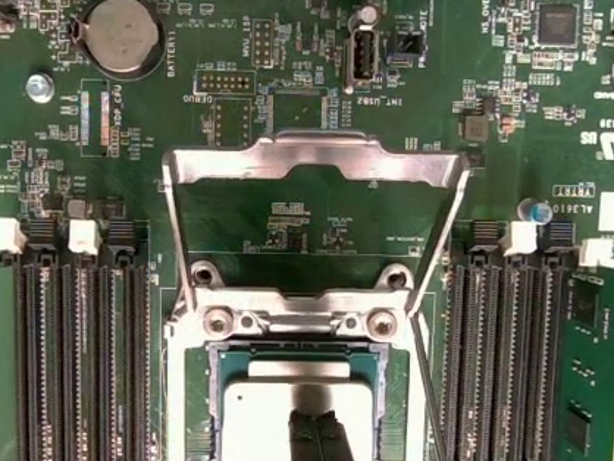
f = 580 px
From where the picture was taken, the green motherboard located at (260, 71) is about 167 mm away.
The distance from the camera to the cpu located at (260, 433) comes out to 165 mm.
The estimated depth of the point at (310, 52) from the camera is 168 mm.
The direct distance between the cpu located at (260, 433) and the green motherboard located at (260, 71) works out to 104 mm.
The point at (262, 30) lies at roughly 166 mm from the camera.
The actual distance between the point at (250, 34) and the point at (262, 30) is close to 4 mm.
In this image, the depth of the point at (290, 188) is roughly 169 mm.
